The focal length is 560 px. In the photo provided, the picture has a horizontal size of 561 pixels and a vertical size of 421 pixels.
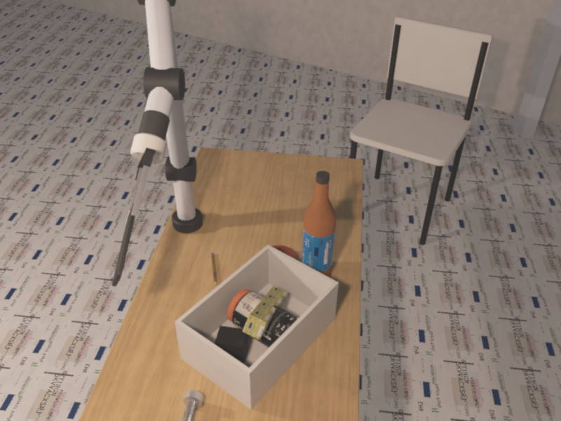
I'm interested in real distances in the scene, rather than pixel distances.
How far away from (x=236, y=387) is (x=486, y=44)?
1.843 m

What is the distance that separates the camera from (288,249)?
146.0 centimetres

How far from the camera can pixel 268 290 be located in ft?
4.510

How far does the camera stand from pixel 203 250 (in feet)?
4.890

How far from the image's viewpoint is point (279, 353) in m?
1.124

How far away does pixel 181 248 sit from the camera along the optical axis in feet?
4.909

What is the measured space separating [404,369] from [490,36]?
1.376 m

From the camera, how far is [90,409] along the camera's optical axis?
112.0 cm

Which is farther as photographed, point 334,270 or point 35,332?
point 35,332

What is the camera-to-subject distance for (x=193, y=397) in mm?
1101

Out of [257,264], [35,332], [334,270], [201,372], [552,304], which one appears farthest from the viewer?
[552,304]

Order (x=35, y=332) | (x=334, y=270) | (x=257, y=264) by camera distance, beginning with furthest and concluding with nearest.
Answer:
(x=35, y=332) → (x=334, y=270) → (x=257, y=264)

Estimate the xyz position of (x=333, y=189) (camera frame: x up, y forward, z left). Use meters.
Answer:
(0.063, 1.708, -0.161)

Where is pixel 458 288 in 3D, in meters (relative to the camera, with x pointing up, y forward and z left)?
(-0.327, 2.353, -0.746)

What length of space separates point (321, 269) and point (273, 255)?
132 millimetres

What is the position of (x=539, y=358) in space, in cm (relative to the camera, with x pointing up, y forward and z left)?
(-54.7, 207.7, -95.6)

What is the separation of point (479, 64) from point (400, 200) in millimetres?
763

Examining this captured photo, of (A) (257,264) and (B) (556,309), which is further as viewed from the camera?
(B) (556,309)

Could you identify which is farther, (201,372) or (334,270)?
(334,270)

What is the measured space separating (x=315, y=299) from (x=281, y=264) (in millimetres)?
113

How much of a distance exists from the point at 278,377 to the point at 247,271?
0.248 metres

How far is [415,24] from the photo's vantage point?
243.5 centimetres

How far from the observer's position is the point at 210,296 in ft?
3.933
